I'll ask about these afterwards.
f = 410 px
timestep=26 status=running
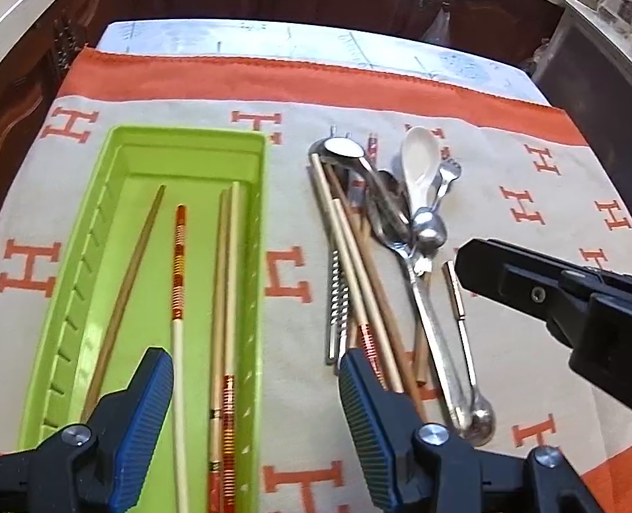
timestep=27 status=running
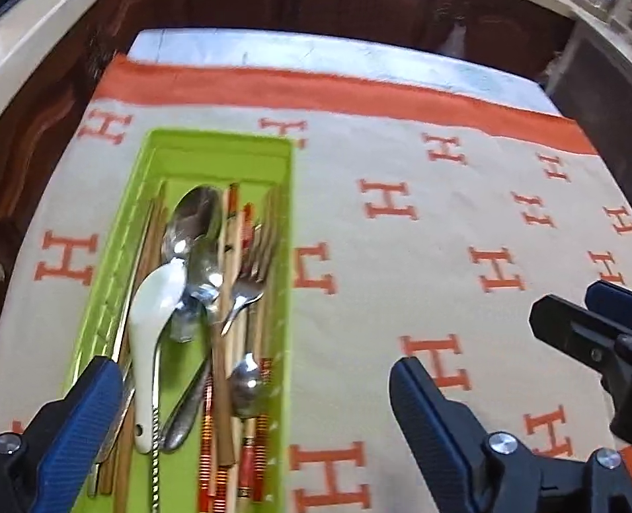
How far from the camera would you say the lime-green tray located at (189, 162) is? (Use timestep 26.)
Somewhere near 297 mm.
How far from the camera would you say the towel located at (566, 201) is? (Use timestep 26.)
Roughly 410 mm from the viewpoint.
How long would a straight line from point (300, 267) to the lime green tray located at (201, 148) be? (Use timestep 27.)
That's roughly 125 mm.
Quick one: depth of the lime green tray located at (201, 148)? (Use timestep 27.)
The depth is 311 mm.
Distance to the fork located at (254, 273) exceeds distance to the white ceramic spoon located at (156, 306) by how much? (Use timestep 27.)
I'd say 52 mm.
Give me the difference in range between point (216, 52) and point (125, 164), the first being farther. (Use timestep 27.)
Point (216, 52) sits 146 mm further back.
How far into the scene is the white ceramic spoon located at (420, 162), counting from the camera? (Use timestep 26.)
Approximately 356 mm.
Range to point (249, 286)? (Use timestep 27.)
Roughly 273 mm from the viewpoint.
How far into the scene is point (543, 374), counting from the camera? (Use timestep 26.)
The camera is 281 mm from point (543, 374).
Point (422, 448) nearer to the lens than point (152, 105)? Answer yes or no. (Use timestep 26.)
Yes.
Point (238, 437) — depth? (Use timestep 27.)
Depth: 218 mm.
